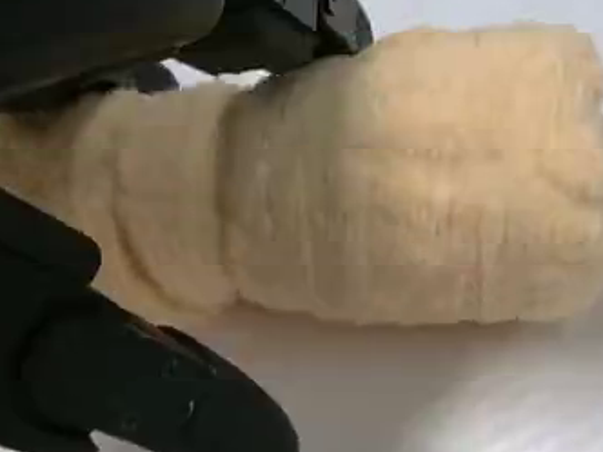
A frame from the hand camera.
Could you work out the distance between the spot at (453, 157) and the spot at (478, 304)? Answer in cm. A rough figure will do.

3 centimeters.

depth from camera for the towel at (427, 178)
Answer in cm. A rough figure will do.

13 centimeters.

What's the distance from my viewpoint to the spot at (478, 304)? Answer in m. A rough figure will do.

0.14 meters.

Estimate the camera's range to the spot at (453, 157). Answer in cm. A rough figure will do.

13 centimeters.

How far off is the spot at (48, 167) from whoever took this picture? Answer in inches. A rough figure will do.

5 inches.

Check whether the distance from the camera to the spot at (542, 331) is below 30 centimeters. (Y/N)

Y.

